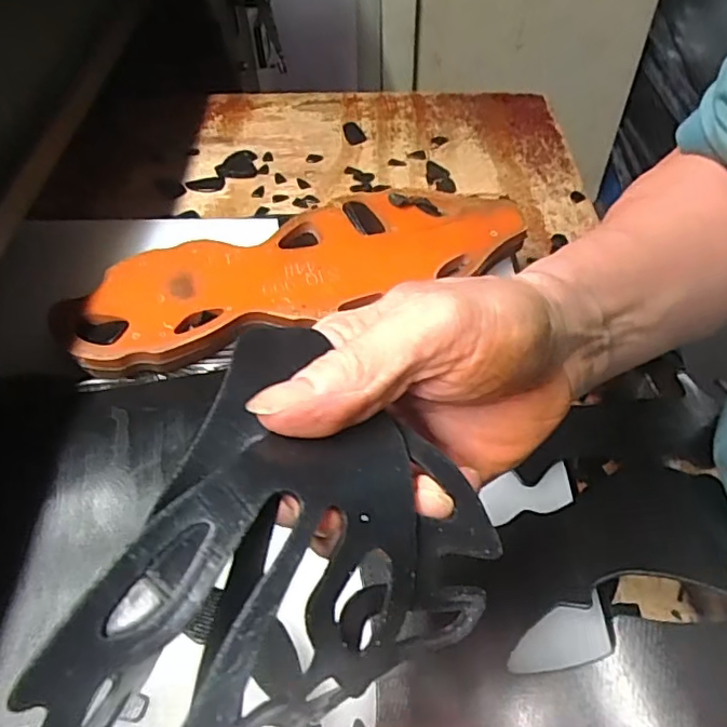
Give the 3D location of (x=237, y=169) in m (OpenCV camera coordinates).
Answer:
(-0.123, -0.189, 0.585)

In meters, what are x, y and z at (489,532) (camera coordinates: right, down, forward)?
(0.037, 0.049, 0.188)

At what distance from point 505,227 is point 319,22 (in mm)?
1287

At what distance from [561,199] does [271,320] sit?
0.32 m

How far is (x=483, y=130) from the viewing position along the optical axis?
0.64 meters

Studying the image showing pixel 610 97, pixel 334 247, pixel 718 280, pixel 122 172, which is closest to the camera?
pixel 718 280

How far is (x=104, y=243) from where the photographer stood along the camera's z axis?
0.51 meters

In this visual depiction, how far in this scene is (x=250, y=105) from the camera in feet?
2.17

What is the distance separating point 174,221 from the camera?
0.50m

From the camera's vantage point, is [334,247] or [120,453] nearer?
[120,453]

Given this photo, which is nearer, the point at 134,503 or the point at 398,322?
the point at 398,322

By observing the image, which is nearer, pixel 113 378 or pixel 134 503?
pixel 134 503

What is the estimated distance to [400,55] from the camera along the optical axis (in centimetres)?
150.8

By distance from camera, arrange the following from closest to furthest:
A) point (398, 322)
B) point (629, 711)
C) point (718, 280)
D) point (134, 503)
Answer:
point (398, 322) → point (629, 711) → point (718, 280) → point (134, 503)

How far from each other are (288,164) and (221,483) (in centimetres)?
49.5

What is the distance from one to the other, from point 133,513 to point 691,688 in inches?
10.50

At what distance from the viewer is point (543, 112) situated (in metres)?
0.65

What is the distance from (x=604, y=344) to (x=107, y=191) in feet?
1.56

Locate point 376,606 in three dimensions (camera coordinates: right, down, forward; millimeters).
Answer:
(3, 69, 181)

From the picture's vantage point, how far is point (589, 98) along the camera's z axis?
1.70 meters

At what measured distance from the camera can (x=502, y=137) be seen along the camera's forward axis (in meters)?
0.62

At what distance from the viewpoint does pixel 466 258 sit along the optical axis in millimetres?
425

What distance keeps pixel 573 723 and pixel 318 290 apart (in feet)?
0.88
